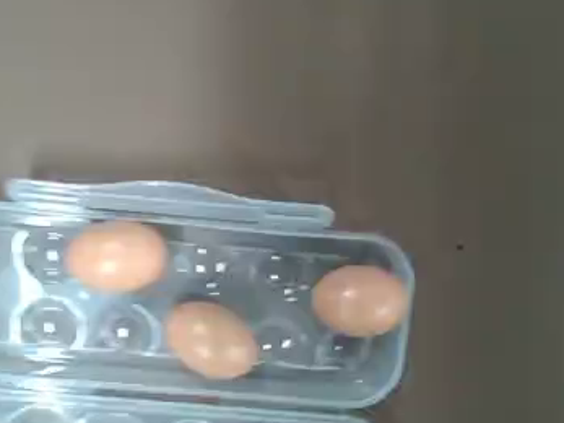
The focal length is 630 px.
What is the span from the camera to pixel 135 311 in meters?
0.39

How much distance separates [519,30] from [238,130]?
0.18 meters

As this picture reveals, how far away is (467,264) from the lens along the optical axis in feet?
1.33

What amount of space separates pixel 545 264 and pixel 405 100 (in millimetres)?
137

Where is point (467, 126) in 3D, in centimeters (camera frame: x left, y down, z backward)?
(-11.1, -5.1, -39.7)

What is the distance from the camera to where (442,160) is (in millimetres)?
398

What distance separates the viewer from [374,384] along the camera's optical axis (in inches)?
15.63

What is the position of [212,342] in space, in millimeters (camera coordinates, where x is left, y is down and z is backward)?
(41, 75, -358)

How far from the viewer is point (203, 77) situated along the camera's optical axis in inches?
14.81

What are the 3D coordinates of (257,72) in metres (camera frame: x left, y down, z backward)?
(0.015, -0.083, -0.379)

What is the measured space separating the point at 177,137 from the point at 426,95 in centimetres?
15.2

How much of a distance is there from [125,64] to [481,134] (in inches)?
8.63

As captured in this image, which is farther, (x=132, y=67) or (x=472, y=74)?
(x=472, y=74)

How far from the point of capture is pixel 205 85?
14.83 inches

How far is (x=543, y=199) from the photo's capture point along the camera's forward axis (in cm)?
40.7

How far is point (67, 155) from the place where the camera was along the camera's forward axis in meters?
0.37

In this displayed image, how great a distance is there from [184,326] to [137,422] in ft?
0.25

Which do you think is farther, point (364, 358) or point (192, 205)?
point (364, 358)

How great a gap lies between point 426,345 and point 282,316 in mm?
94

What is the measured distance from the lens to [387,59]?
0.39m

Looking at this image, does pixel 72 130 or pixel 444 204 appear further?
pixel 444 204
